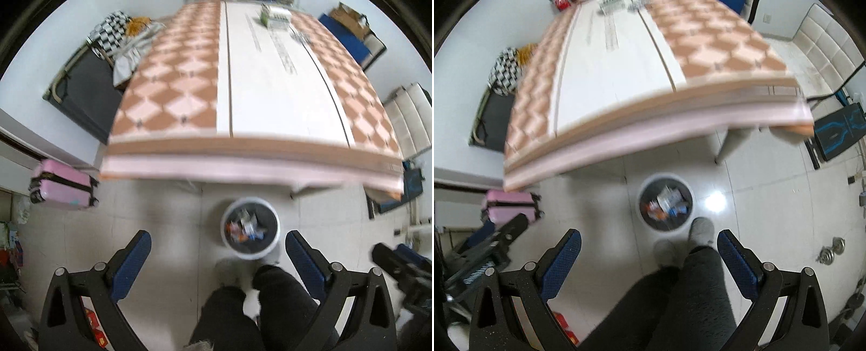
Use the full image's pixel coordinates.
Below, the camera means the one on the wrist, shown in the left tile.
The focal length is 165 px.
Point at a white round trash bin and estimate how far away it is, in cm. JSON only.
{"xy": [270, 249], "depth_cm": 58.3}
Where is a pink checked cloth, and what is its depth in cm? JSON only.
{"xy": [172, 80], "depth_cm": 24.8}
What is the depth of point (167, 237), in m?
0.875
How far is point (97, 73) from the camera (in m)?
0.651
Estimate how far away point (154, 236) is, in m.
0.879
